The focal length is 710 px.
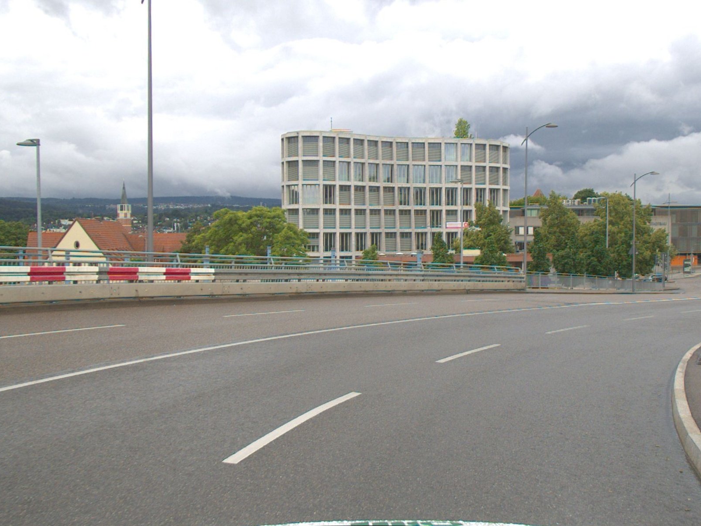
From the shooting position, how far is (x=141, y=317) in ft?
50.2

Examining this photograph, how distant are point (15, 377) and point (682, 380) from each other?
8.25 meters

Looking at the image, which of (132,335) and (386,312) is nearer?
(132,335)

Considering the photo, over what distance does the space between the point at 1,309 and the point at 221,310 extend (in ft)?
16.0

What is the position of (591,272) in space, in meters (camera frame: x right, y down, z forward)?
(18.94, 0.71, 55.01)

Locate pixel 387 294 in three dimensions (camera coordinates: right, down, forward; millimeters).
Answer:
(1460, 1190, 27649)

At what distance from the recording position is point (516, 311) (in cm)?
2095

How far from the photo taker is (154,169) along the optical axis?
19446 millimetres

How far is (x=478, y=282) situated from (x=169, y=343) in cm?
2421

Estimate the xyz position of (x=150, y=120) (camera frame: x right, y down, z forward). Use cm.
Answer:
(-541, -367, 1930)

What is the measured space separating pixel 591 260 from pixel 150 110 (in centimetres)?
4283

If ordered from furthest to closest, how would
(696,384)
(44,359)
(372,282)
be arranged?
(372,282)
(44,359)
(696,384)

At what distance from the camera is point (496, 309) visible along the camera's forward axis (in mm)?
21678

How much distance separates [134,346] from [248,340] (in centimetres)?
203

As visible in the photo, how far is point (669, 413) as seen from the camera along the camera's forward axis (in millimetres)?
7780

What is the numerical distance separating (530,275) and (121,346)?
35.2 m

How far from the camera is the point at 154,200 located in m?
19.5

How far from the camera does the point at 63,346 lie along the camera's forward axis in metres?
10.6

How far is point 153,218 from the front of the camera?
19514 millimetres

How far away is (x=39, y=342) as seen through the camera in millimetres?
11037

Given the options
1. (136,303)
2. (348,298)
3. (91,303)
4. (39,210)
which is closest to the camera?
(91,303)

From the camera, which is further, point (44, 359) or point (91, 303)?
point (91, 303)

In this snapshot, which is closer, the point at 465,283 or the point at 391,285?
the point at 391,285
